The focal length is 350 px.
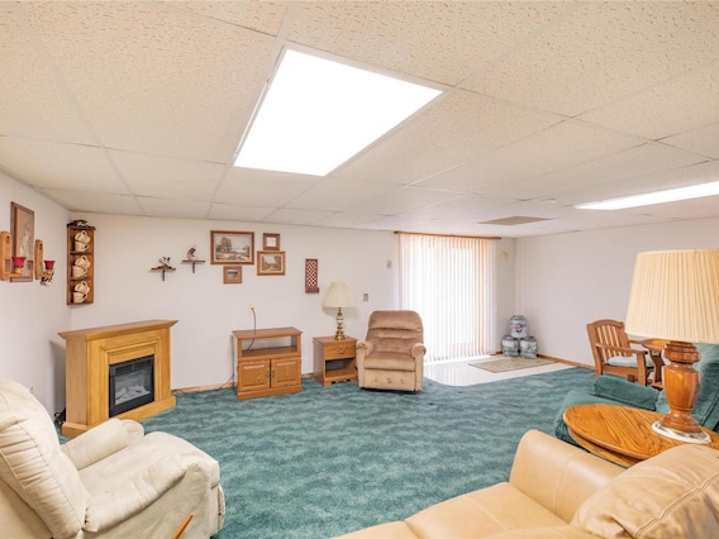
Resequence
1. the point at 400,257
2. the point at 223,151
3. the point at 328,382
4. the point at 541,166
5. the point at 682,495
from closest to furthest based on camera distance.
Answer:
the point at 682,495, the point at 223,151, the point at 541,166, the point at 328,382, the point at 400,257

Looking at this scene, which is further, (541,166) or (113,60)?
(541,166)

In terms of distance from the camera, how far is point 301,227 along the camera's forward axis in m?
5.10

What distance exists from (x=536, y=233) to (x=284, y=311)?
14.5ft

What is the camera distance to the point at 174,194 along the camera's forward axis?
301cm

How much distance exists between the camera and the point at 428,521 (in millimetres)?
1423

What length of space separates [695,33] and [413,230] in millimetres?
4669

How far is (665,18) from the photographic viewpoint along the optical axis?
98 cm

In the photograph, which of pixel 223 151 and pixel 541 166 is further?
pixel 541 166

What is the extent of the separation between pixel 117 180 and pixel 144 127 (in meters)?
1.19

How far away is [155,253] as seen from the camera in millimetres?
4255

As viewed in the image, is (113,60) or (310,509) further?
(310,509)

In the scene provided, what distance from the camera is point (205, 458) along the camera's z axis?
183cm

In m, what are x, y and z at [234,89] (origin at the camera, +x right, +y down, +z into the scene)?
(-0.47, -0.68, 1.32)

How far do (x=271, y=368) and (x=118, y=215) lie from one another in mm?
2566

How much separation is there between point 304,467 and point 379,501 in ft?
2.18

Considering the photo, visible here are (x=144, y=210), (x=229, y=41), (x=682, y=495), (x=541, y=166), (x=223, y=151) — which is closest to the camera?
(x=682, y=495)

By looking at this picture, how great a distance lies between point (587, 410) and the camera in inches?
77.5

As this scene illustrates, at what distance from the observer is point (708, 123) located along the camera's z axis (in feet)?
5.51

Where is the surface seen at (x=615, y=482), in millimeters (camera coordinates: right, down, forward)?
(630, 525, 887)

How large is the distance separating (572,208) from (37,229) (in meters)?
5.08

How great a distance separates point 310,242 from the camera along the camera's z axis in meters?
5.16

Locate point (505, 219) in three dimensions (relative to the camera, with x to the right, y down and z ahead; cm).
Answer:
(185, -64, 454)
